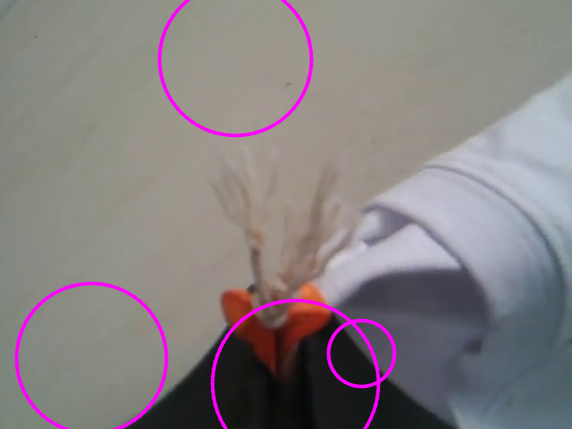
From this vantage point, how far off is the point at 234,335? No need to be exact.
The point at 234,335 sits about 4 inches away.
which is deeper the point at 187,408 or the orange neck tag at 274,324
The more distant is the orange neck tag at 274,324.
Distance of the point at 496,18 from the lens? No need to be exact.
It's about 9 inches away.
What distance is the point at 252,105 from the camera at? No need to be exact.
Somewhere near 10 inches.
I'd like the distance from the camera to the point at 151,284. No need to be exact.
The camera is 10 inches from the point at 151,284.
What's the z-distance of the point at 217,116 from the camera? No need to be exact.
Its depth is about 11 inches.
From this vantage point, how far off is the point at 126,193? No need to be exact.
Somewhere near 11 inches.
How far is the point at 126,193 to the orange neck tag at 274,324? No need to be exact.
I get 8 inches.
